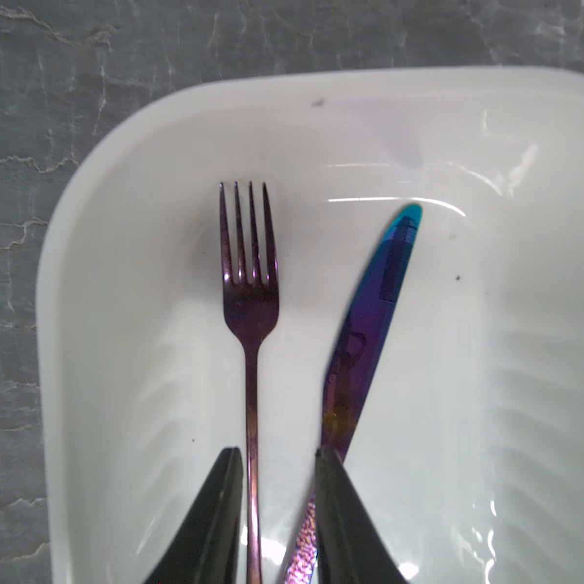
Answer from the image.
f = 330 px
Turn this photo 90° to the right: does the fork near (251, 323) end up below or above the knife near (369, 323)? above
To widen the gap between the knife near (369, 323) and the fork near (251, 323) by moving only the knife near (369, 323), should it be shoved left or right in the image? right
